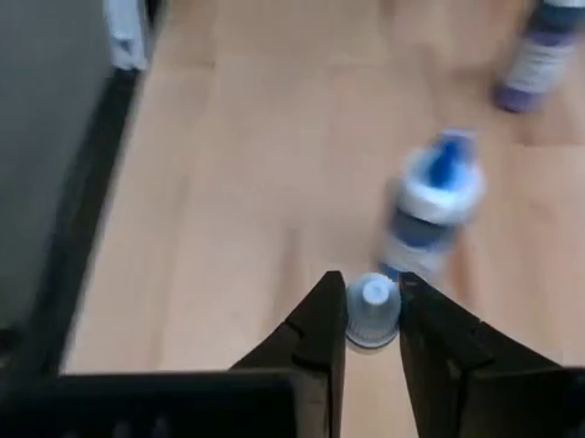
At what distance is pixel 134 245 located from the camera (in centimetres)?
25.5

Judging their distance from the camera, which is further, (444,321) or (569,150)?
(569,150)

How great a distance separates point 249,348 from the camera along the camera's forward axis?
219 millimetres

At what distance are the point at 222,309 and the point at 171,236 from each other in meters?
0.059

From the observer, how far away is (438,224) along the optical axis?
152 millimetres

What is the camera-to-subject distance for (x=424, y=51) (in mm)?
302

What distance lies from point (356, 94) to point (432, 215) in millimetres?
168

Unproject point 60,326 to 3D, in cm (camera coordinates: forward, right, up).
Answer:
(23.6, -12.9, -6.1)

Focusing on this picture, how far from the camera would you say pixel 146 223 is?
261mm

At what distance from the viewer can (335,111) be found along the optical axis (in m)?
0.285

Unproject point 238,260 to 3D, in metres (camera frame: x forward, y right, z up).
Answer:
(0.242, -0.032, -0.025)

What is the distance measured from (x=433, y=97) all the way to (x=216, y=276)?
197 millimetres

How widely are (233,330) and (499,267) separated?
0.158 metres

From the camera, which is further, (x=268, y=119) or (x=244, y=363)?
(x=268, y=119)

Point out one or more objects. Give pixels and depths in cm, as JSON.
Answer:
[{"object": "blue-capped bottle", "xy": [430, 207], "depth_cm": 14.7}, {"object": "whitish cap", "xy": [372, 304], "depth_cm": 10.4}]

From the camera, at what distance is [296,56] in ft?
1.027

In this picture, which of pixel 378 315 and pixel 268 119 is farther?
pixel 268 119

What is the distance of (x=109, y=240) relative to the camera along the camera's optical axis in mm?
258
